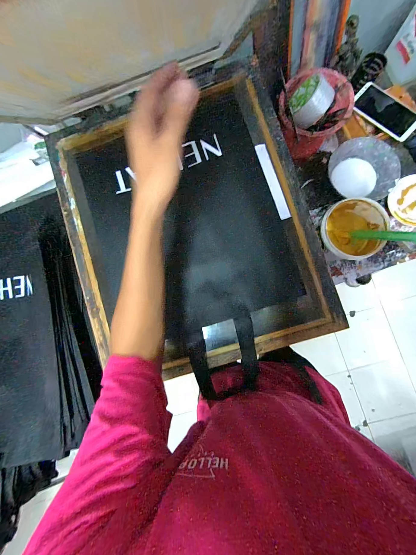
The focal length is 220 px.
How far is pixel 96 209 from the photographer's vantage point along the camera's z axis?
0.49m

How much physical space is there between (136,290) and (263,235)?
28.0cm

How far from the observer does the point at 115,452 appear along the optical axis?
19.6cm

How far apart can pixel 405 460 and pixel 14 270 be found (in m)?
2.01

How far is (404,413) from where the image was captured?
118.5cm

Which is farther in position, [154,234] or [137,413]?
[154,234]

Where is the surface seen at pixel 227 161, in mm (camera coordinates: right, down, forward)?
(40, -243, 455)

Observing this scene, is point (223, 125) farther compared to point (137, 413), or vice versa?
point (223, 125)

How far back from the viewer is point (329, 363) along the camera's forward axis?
1.28m

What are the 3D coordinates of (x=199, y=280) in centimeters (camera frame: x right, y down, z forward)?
(-1.7, 0.7, 44.8)

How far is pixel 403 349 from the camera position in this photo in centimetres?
124.2

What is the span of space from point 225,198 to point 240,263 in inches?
5.47

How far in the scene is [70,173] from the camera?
0.49m

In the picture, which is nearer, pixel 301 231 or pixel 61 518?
pixel 61 518

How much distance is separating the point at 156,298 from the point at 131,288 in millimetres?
38

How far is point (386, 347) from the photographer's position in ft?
4.17

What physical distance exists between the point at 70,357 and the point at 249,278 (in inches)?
17.32

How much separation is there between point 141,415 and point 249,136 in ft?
1.69

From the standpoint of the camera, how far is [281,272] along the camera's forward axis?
440 millimetres

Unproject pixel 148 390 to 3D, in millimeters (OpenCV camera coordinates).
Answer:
(-74, 139, 267)

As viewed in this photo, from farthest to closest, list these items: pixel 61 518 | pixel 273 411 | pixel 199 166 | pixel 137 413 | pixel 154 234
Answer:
1. pixel 199 166
2. pixel 273 411
3. pixel 154 234
4. pixel 137 413
5. pixel 61 518

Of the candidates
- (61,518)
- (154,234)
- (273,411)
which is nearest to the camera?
(61,518)

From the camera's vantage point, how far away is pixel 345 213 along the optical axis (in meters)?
0.49
